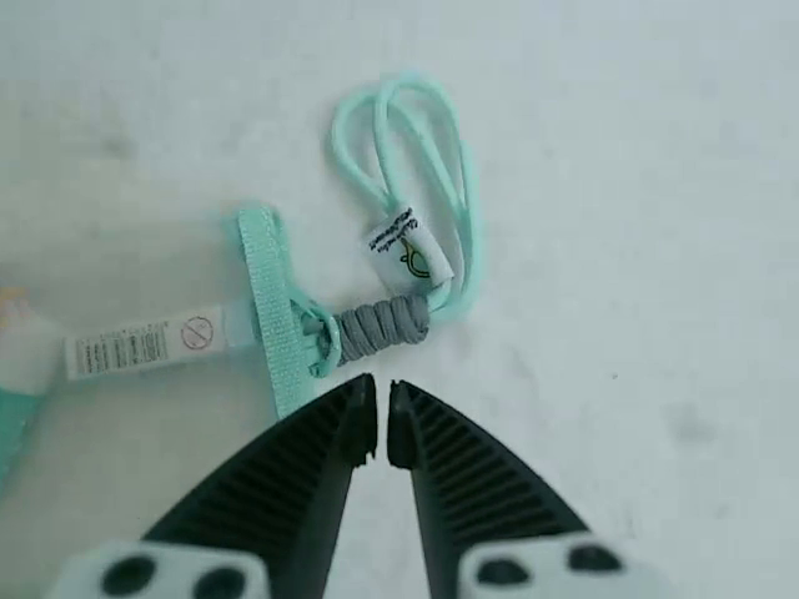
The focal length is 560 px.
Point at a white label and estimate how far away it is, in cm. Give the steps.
Pixel: (137, 346)
Edges: (66, 361), (221, 329)
Size in pixels = √((221 − 66)² + (361 − 329)²) = 158 px
Real size ≈ 5.4 cm
Distance = focal length × real size / size in pixels = 560 × 5.4 / 158 = 19.1 cm
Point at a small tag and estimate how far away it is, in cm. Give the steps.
Pixel: (412, 265)
Edges: (386, 219), (426, 290)
Size in pixels = √((426 − 386)² + (290 − 219)²) = 81 px
Real size ≈ 3.1 cm
Distance = focal length × real size / size in pixels = 560 × 3.1 / 81 = 21.4 cm
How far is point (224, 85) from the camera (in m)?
0.216
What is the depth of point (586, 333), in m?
0.219
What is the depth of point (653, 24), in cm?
22.7
